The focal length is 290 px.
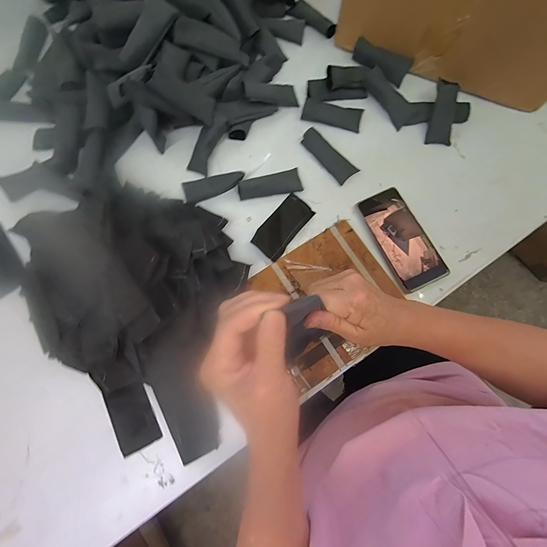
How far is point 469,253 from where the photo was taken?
0.460 meters

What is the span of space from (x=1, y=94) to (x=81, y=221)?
32.1 centimetres

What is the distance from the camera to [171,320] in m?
0.386

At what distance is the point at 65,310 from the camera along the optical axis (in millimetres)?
405

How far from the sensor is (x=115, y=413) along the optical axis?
0.404m

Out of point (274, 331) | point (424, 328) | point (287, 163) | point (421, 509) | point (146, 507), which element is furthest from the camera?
point (287, 163)

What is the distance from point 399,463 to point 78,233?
0.487 metres

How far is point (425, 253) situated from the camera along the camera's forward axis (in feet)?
1.460

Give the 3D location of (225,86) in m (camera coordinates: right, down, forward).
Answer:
(-0.078, -0.302, 0.460)

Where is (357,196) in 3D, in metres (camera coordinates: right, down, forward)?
(0.139, -0.128, 0.483)

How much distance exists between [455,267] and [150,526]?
3.714 feet

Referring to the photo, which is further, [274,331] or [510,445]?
[510,445]

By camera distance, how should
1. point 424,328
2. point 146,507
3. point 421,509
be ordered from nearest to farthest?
1. point 421,509
2. point 424,328
3. point 146,507

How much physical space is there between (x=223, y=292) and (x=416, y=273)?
285 millimetres

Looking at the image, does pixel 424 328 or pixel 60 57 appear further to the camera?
pixel 60 57

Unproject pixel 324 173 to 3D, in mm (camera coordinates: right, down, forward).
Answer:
(86, -169, 488)

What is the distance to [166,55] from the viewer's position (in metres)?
0.428

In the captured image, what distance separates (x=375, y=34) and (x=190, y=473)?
75.9 cm

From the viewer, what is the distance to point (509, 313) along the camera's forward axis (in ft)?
3.870

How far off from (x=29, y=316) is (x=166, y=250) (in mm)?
247

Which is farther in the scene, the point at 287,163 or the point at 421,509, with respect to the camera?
the point at 287,163

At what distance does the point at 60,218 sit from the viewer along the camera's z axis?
1.401 ft

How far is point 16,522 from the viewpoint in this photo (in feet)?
1.236
